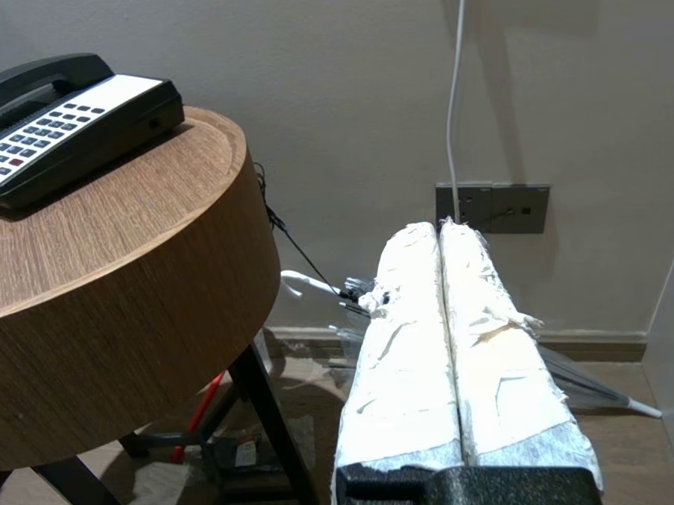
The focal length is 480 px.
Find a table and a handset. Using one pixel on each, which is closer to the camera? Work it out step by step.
Table: at (89, 324), depth: about 34.8 cm
Handset: at (6, 89), depth: about 47.9 cm
Comparison: 34.8 < 47.9
Closer: table
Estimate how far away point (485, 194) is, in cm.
75.5
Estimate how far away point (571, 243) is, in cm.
80.9
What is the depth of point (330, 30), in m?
0.603
